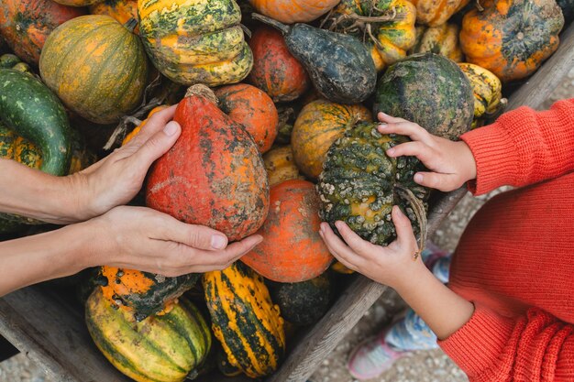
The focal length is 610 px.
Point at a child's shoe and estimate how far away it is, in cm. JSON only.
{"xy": [372, 358], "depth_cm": 109.8}
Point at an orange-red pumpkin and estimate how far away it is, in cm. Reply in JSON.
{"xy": [210, 170], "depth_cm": 58.6}
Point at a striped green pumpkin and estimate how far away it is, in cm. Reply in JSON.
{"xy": [245, 320], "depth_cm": 72.6}
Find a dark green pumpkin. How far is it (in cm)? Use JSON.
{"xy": [370, 185], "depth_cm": 63.7}
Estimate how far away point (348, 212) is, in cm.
63.8
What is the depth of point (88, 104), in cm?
70.6
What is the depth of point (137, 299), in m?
0.67
